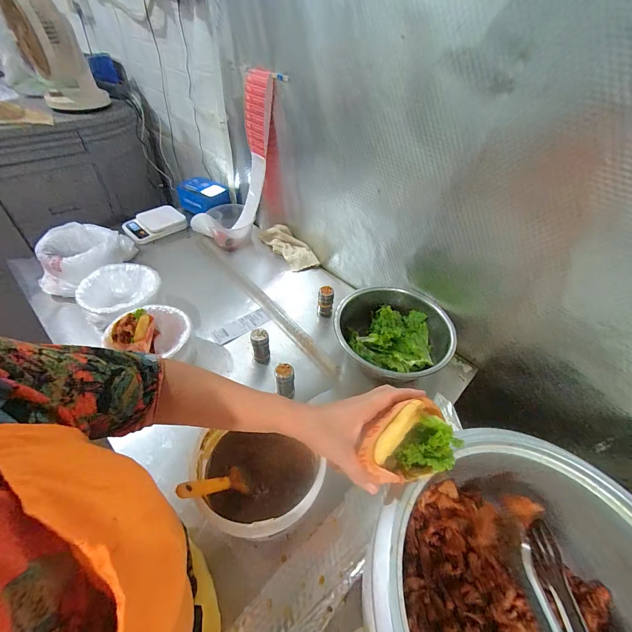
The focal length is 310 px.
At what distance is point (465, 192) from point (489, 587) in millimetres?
649

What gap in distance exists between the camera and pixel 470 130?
565 millimetres

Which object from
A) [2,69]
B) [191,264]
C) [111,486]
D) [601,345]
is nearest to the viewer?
[111,486]

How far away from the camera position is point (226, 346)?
2.575 feet

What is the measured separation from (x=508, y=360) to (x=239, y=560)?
0.681 metres

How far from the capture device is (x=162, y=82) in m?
1.406

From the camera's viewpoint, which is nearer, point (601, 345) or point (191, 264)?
point (601, 345)

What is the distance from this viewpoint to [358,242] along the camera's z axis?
2.932 ft

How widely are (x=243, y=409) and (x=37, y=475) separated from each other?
0.634ft

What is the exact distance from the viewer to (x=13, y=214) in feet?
3.762

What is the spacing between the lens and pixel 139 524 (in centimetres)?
25.7

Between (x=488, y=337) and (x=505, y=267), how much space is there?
174 mm

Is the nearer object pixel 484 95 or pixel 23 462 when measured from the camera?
pixel 23 462

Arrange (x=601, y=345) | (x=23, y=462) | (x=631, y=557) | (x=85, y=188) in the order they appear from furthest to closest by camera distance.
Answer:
(x=85, y=188) → (x=601, y=345) → (x=631, y=557) → (x=23, y=462)

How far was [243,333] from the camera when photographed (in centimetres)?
82.0

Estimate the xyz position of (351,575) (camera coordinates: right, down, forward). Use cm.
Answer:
(5.4, 40.0, 48.2)

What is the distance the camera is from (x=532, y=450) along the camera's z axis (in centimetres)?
39.0

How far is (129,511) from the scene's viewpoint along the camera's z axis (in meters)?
0.253

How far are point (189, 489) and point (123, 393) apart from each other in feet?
0.501

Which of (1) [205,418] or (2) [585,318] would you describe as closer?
(1) [205,418]

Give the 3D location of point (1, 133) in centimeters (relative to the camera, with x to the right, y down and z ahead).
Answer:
(-106.7, -62.0, 105.9)

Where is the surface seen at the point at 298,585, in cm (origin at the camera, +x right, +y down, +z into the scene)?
(-2.6, 40.7, 47.2)

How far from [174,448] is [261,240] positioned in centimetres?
75.0
